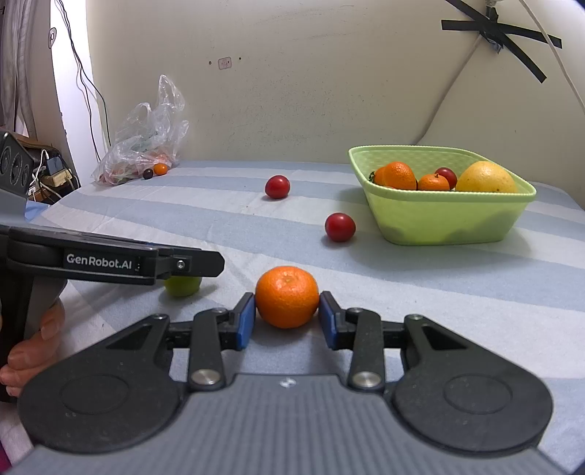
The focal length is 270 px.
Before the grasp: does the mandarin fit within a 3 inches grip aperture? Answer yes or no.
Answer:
Yes.
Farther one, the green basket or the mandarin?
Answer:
green basket
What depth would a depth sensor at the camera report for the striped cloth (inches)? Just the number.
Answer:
6.0
